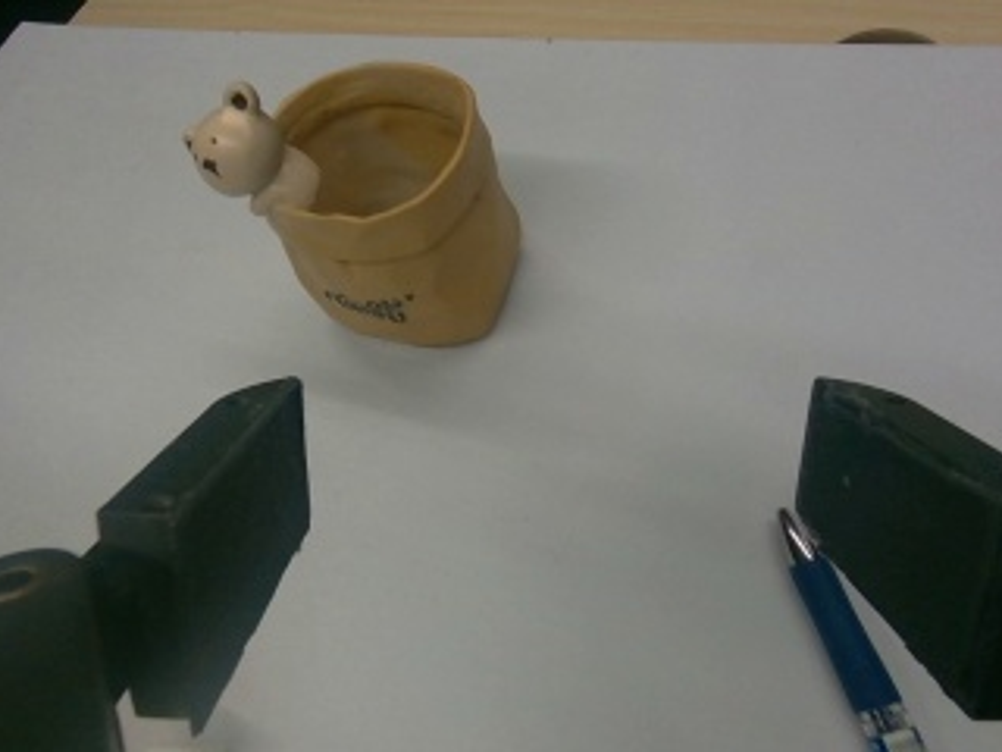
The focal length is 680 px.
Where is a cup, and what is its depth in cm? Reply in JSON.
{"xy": [399, 211], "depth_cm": 19.2}
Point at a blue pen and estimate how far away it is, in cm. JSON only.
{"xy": [840, 637], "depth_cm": 17.5}
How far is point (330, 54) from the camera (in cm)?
36.8
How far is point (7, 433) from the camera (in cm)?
29.5
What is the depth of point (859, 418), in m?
0.085
